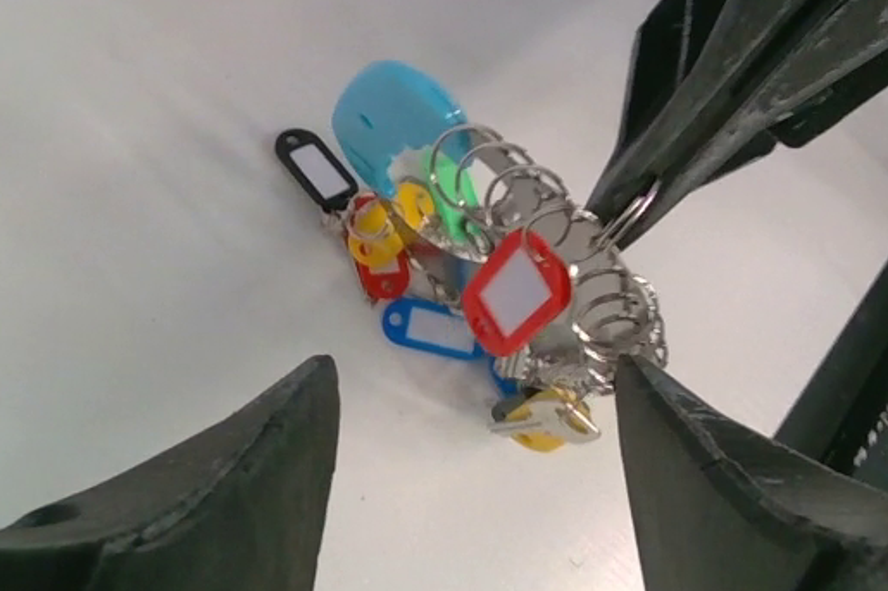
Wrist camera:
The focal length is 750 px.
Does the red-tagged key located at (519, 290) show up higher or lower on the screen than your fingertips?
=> higher
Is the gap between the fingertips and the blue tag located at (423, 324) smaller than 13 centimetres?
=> no
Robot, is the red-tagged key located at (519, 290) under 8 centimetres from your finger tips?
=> yes
